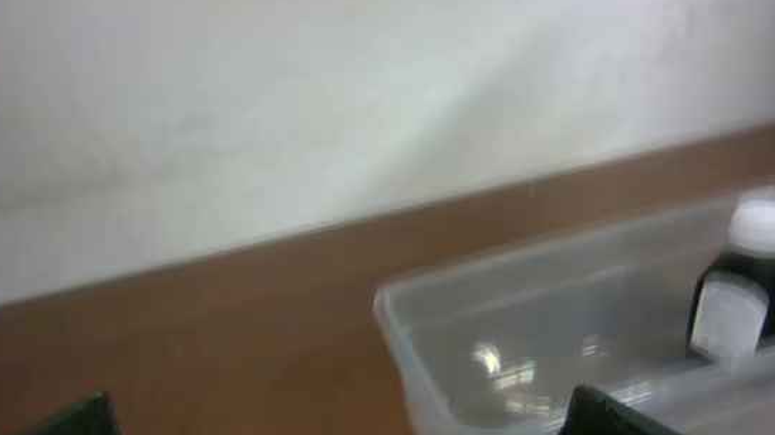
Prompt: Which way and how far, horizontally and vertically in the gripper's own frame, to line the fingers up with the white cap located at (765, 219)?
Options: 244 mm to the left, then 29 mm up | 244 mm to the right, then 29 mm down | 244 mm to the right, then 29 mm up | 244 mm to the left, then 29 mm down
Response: 244 mm to the right, then 29 mm down

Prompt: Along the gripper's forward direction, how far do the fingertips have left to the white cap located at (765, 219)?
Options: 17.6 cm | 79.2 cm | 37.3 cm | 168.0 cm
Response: 17.6 cm

